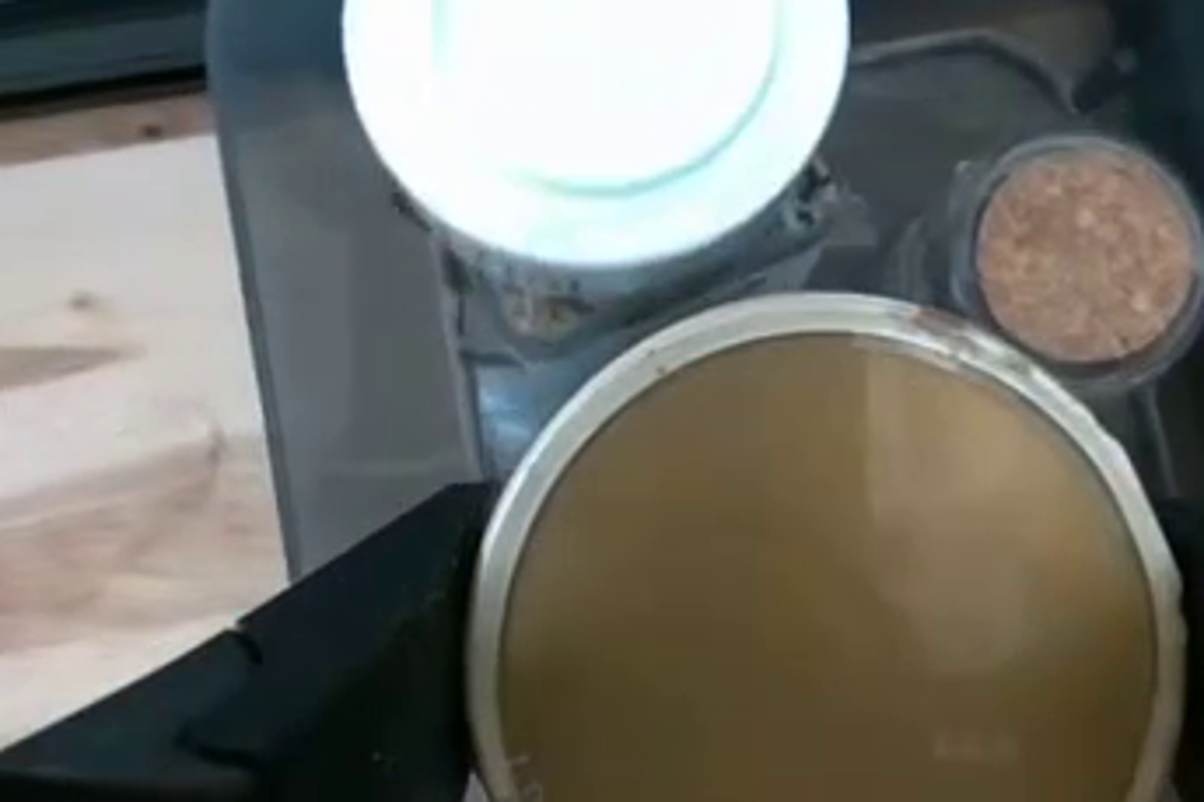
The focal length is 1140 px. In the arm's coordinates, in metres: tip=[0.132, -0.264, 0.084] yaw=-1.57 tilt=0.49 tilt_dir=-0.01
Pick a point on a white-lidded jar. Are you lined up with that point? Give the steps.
White-lidded jar: at (600, 26)
Going straight down, the gripper lands at: (821, 541)
Gap right in the picture ~ -0.021 m
Gap up in the picture ~ 0.046 m
Picture right, in the arm's axes = (cos(yaw), sin(yaw)) = (cos(-1.57), sin(-1.57)) = (0.001, -1.000)
Picture up, in the arm's axes = (-sin(yaw), cos(yaw)) = (1.000, 0.001)
Move = gap right * picture right + gap up * picture up = -0.021 * (0.001, -1.000) + 0.046 * (1.000, 0.001) = (0.046, 0.021) m
New position = tip + move = (0.132, -0.264) + (0.046, 0.021) = (0.178, -0.243) m
Distance to move = sqrt(0.046**2 + 0.021**2) = 0.051 m
Lined up (within 0.02 m)? 0.051 >= 0.02, so no
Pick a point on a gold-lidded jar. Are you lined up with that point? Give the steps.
Gold-lidded jar: at (813, 625)
Going straight down, the gripper lands at: (821, 541)
Gap right in the picture ~ -0.002 m
Gap up in the picture ~ -0.006 m
Picture right, in the arm's axes = (cos(yaw), sin(yaw)) = (cos(-1.57), sin(-1.57)) = (0.001, -1.000)
Picture up, in the arm's axes = (-sin(yaw), cos(yaw)) = (1.000, 0.001)
Move = gap right * picture right + gap up * picture up = -0.002 * (0.001, -1.000) + (-0.006) * (1.000, 0.001) = (-0.006, 0.002) m
New position = tip + move = (0.132, -0.264) + (-0.006, 0.002) = (0.126, -0.262) m
Distance to move = sqrt((-0.006)**2 + 0.002**2) = 0.006 m
Lined up (within 0.02 m)? 0.006 < 0.02, so yes
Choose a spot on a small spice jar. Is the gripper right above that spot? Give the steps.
Small spice jar: at (1086, 250)
Going straight down, the gripper lands at: (821, 541)
Gap right in the picture ~ 0.040 m
Gap up in the picture ~ 0.037 m
Picture right, in the arm's axes = (cos(yaw), sin(yaw)) = (cos(-1.57), sin(-1.57)) = (0.001, -1.000)
Picture up, in the arm's axes = (-sin(yaw), cos(yaw)) = (1.000, 0.001)
Move = gap right * picture right + gap up * picture up = 0.040 * (0.001, -1.000) + 0.037 * (1.000, 0.001) = (0.037, -0.040) m
New position = tip + move = (0.132, -0.264) + (0.037, -0.040) = (0.169, -0.304) m
Distance to move = sqrt(0.037**2 + (-0.040)**2) = 0.054 m
Lined up (within 0.02 m)? 0.054 >= 0.02, so no
